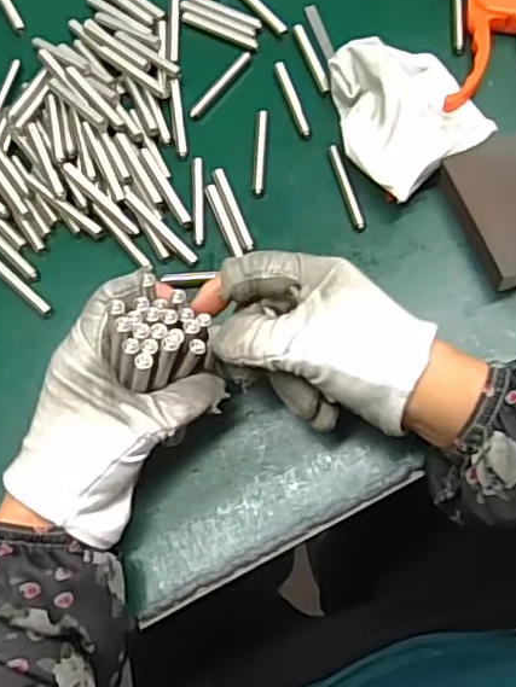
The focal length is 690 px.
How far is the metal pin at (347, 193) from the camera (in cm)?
41.5
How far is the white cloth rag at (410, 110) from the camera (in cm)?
41.6
